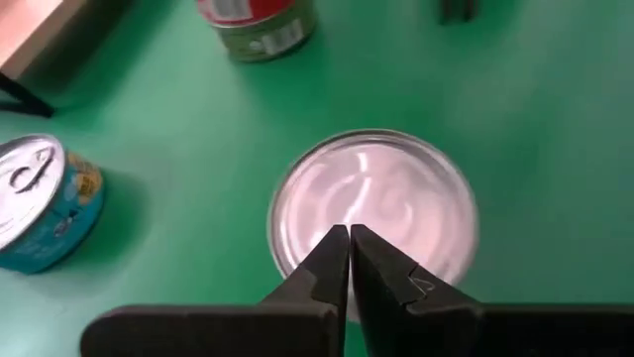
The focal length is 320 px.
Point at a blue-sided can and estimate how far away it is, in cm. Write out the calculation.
Position in the image: (52, 182)
Edges: (51, 136), (51, 265)
Span in pixels = 265 − 136 = 129 px
True span ≈ 8.1 cm
Distance = focal length × true span / span in pixels = 320 × 8.1 / 129 = 20.1 cm
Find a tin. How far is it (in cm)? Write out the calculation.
Position in the image: (259, 41)
Edges: (225, 47), (315, 19)
Span in pixels = √((315 − 225)² + (47 − 19)²) = 94 px
True span ≈ 7.0 cm
Distance = focal length × true span / span in pixels = 320 × 7.0 / 94 = 23.8 cm
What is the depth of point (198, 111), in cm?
23.3
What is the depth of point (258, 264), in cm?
17.0
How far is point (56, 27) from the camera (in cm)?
26.7
